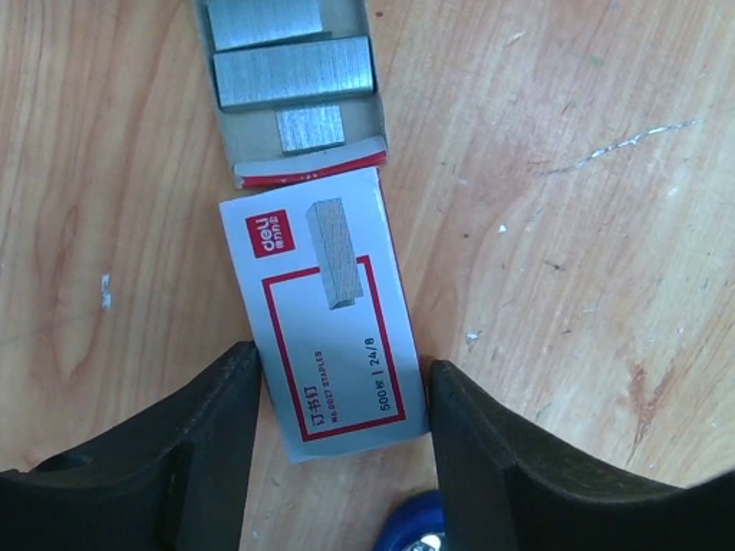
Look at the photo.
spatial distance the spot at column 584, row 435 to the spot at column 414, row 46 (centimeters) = 11
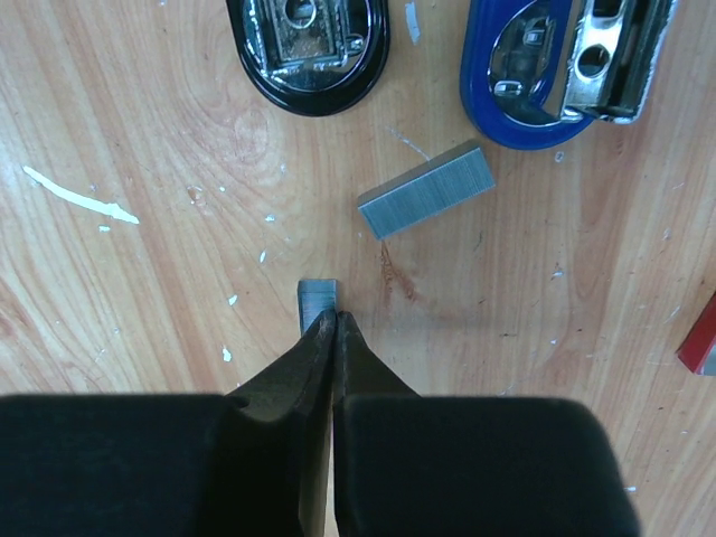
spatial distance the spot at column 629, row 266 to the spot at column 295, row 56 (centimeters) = 12
